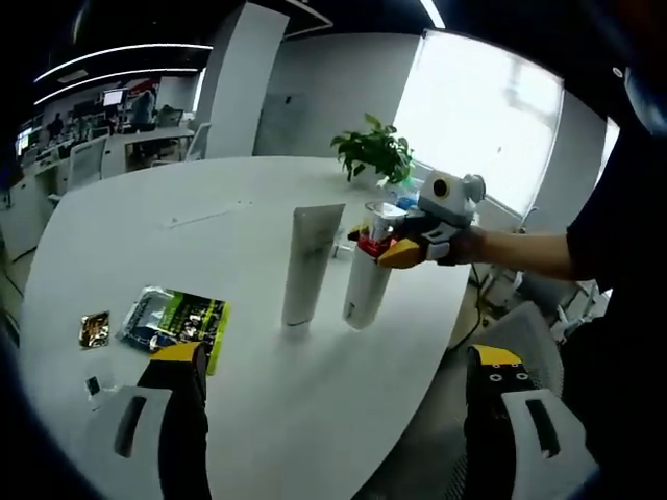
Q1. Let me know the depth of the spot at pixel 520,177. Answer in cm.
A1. 159 centimetres.

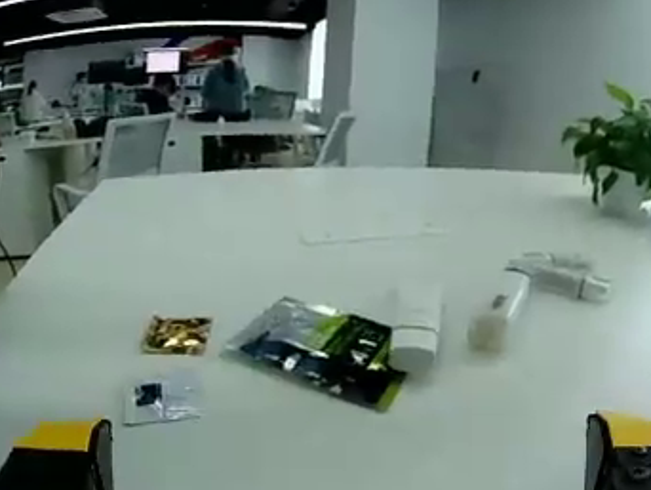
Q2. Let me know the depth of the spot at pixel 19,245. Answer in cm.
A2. 210 centimetres.

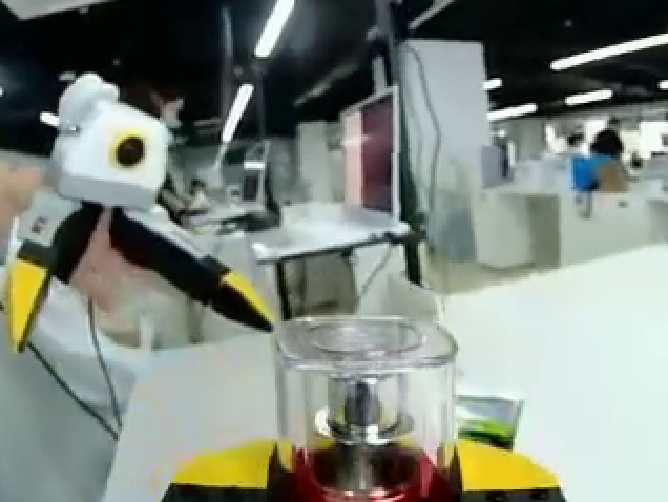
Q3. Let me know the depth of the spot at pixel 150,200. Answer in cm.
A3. 29 centimetres.

